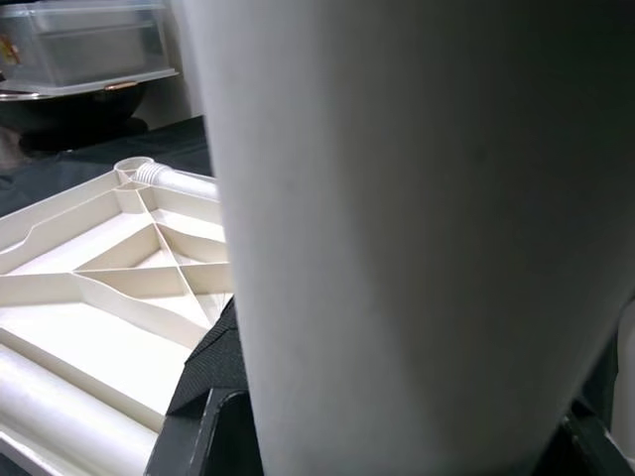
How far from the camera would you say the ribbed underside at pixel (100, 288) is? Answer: 12.0 inches
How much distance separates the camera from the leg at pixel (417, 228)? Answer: 1.8 inches
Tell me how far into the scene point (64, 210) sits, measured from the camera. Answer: 16.3 inches
